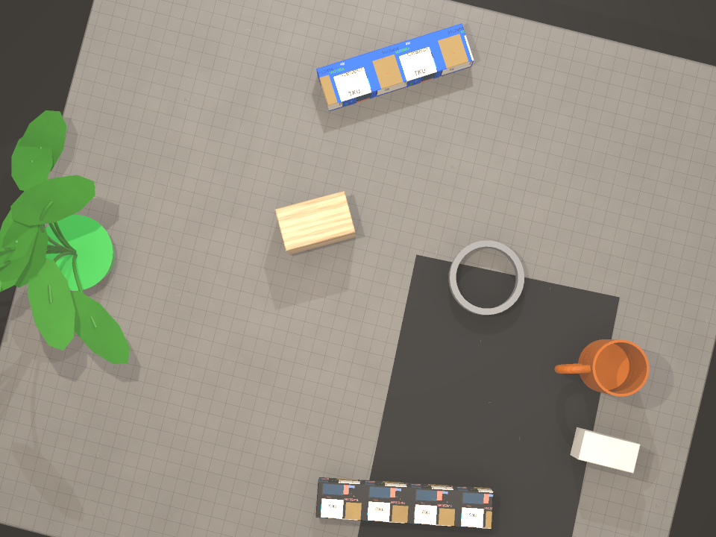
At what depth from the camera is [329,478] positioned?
151.2 centimetres

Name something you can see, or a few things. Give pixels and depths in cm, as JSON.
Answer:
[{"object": "box", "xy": [404, 503], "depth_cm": 147.9}]

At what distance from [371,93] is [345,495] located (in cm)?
49.0

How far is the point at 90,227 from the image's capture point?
1.458m

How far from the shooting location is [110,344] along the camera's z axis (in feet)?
4.526

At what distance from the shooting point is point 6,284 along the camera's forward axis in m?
1.257

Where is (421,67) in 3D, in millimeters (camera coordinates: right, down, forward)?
(77, -246, 1509)

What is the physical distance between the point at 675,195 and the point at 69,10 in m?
1.213

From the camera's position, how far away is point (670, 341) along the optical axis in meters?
1.529

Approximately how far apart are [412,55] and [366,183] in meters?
0.168

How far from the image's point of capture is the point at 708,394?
2193mm

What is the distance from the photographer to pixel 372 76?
150.8cm

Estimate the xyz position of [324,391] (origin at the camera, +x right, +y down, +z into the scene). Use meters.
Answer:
(-0.042, 0.153, 1.527)

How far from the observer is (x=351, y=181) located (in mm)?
1541

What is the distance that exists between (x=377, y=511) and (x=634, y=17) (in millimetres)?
1161
